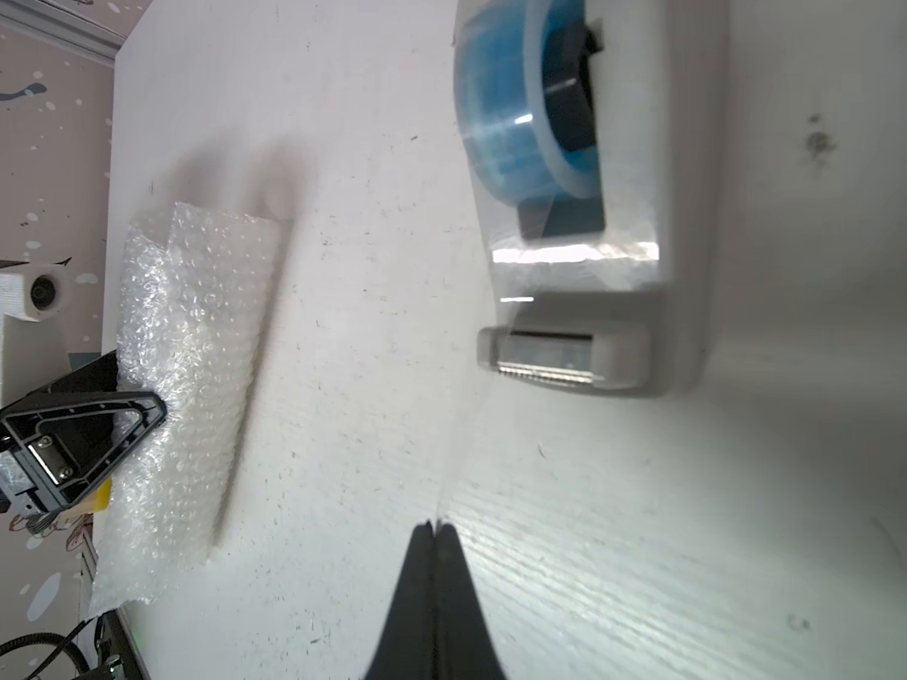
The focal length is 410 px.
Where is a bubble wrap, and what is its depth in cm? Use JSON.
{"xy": [194, 282], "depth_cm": 22.2}
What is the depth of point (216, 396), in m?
0.26
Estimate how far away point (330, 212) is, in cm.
22.8
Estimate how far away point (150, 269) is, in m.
0.22
